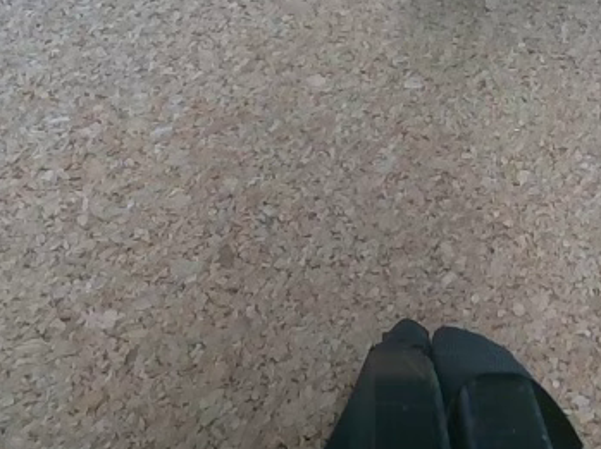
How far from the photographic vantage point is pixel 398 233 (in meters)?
0.12

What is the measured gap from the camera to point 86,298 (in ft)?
0.37

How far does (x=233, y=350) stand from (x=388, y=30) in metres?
0.08

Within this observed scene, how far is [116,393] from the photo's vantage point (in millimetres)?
103

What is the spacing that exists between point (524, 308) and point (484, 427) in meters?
0.04

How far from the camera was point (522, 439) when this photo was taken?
0.213ft

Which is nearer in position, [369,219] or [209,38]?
[369,219]

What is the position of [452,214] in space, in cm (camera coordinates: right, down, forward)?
(2.7, -0.2, 11.9)

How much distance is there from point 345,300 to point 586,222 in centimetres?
4.6

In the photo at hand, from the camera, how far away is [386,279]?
0.367 ft

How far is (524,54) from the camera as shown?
0.463 ft

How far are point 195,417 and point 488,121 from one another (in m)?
0.08

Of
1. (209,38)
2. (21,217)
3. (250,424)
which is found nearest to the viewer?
(250,424)

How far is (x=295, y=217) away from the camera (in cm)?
12.0

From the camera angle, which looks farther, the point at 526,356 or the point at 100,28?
the point at 100,28

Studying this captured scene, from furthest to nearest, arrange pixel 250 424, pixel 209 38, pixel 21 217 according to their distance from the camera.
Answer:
pixel 209 38, pixel 21 217, pixel 250 424

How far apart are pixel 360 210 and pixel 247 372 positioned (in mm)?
35

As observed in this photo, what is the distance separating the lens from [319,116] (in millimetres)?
133

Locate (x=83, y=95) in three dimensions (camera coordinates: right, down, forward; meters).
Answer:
(-0.041, -0.024, 0.138)

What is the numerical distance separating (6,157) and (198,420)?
2.49 inches

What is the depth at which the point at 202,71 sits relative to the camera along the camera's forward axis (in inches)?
5.55

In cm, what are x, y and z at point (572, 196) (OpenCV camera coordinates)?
(4.9, -0.5, 12.0)

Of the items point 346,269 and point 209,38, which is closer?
point 346,269
